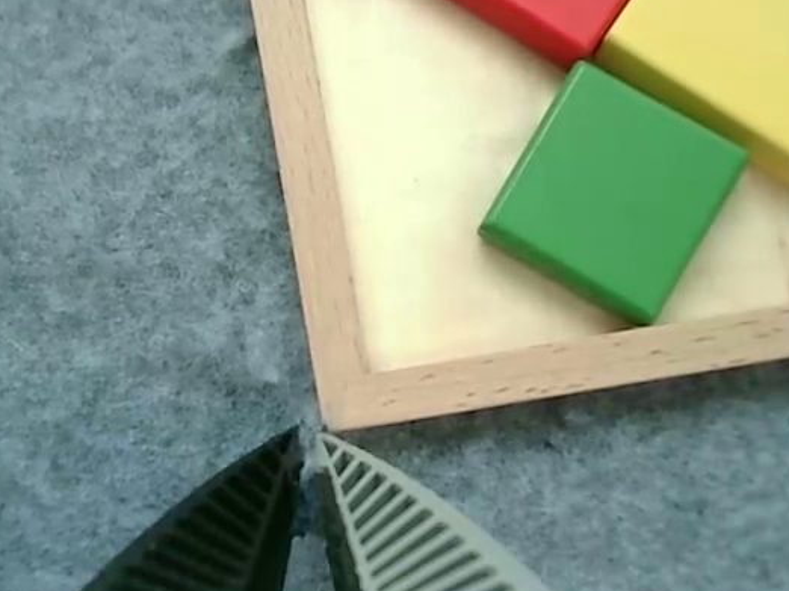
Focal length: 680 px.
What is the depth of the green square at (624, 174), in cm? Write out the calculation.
Physical size: about 3.5 cm
Edges: (564, 281), (664, 105)
Size in pixels = sqrt((664 - 564)^2 + (281 - 105)^2) = 202 px
Depth = focal length * physical size / size in pixels = 680 * 3.5 / 202 = 11.8 cm
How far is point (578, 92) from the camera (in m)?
0.120
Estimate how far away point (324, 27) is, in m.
0.133
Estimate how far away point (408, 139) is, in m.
0.131
